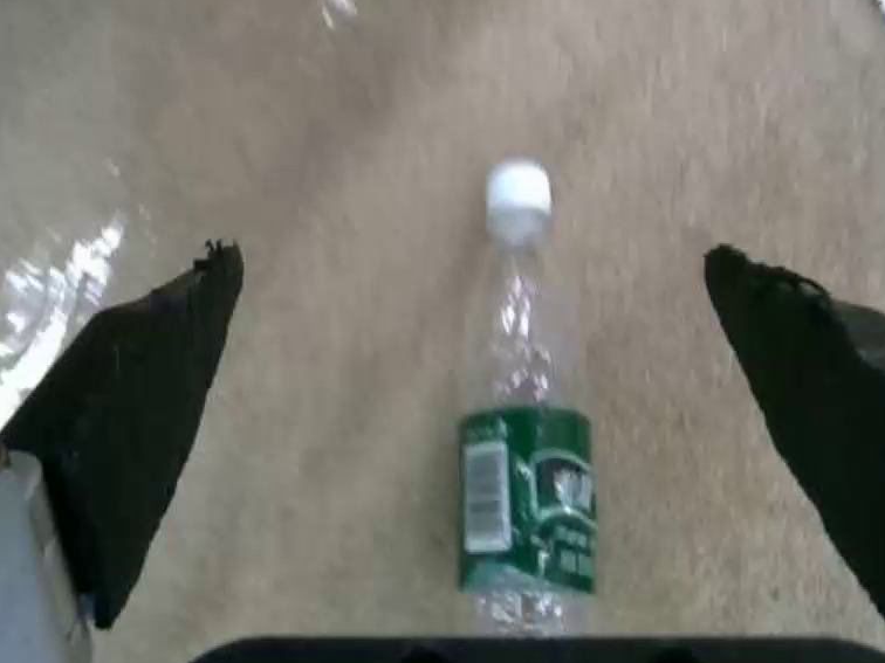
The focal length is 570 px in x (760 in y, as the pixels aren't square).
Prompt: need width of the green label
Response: approx. 2.1 inches

